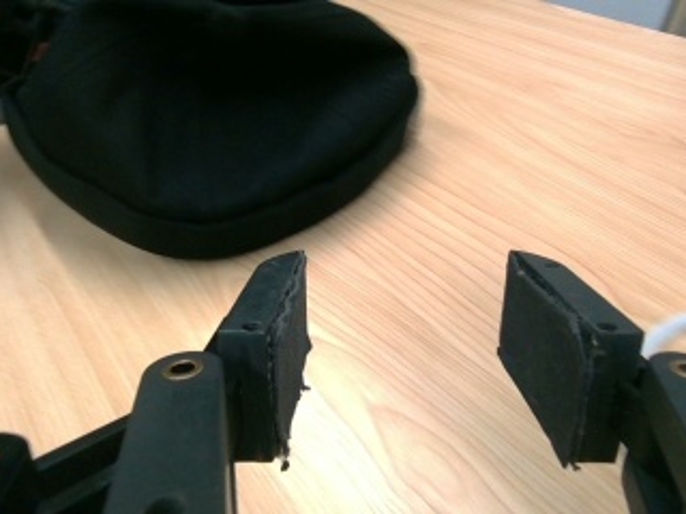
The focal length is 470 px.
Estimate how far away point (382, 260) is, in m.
0.24
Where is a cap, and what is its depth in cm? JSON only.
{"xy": [202, 106], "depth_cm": 25.7}
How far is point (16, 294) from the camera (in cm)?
23.7
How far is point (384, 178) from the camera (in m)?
0.29
